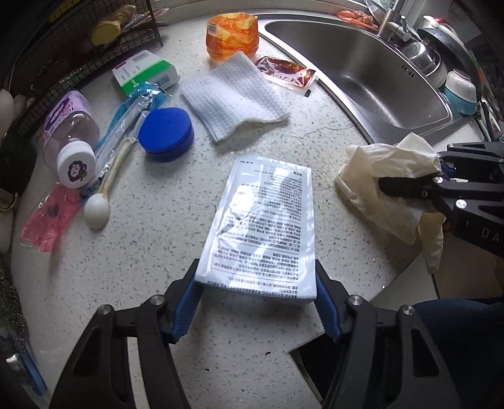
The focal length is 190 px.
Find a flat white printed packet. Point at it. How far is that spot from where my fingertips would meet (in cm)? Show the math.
Where the fingertips would meet: at (254, 263), depth: about 13.1 cm
Flat white printed packet: at (265, 226), depth: about 10.2 cm
Forward = object depth - fingertip depth = 10.2 - 13.1 = -2.9 cm
Right of the fingertips: about 0.6 cm
Down from the fingertips: about -2.7 cm
Straight-line distance = sqrt(forward^2 + right^2 + down^2) = sqrt((-2.9)^2 + 0.6^2 + (-2.7)^2) = 4.0 cm
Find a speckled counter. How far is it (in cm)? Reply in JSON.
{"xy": [176, 252], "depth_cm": 11.8}
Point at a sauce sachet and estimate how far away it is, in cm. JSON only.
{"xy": [285, 71], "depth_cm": 16.5}
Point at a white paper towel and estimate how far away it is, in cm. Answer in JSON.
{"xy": [233, 94], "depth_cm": 14.2}
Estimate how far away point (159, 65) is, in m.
0.138
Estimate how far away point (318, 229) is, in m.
0.126
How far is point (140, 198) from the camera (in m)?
0.126
